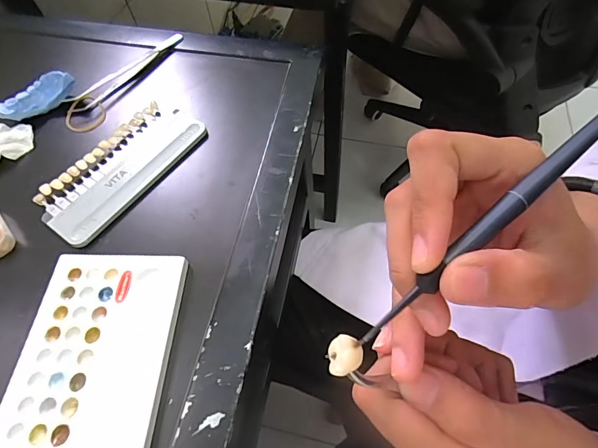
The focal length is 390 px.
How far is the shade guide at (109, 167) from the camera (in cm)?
34.2
